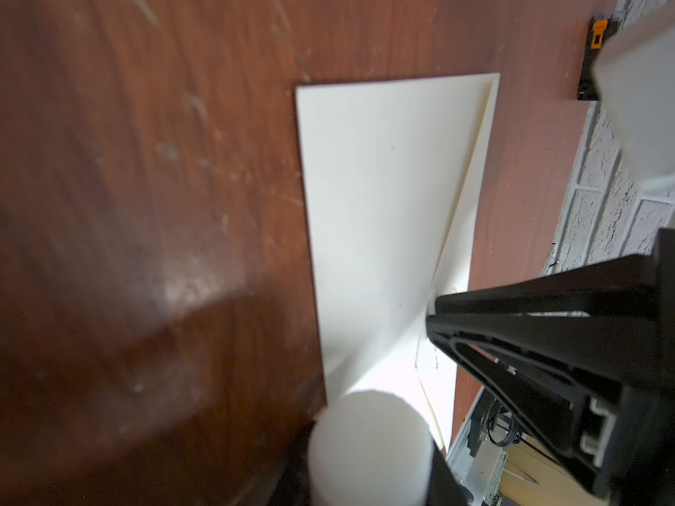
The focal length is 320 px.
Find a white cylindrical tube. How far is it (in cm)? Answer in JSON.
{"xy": [370, 442], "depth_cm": 5.9}
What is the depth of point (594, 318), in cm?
9.9
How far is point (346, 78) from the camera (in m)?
0.07
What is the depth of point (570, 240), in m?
0.60
